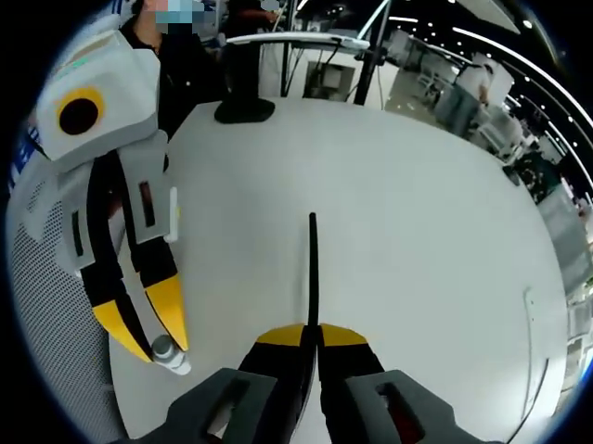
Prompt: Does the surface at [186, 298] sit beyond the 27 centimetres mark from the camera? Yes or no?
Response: no

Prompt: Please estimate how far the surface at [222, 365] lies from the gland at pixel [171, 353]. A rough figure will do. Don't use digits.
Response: four centimetres

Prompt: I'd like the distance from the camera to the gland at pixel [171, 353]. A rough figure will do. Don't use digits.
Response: eight centimetres

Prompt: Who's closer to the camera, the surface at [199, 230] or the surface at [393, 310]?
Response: the surface at [393, 310]

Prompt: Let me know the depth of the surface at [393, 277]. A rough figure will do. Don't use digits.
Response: sixteen centimetres

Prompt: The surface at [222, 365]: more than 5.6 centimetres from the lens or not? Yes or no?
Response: yes

